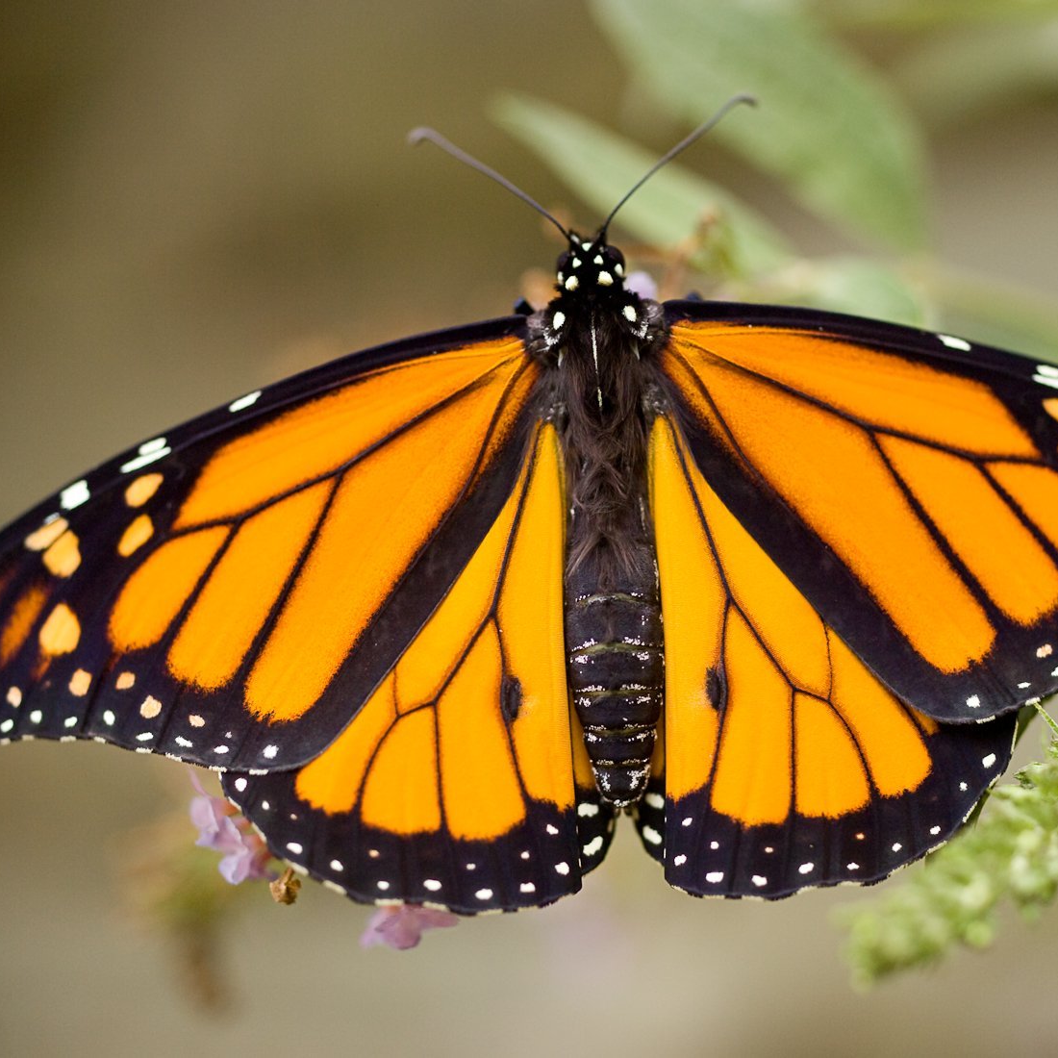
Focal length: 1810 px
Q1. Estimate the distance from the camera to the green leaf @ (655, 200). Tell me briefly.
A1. 14 cm, roughly.

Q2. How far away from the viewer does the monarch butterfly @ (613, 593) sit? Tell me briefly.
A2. Roughly 11 cm from the viewpoint.

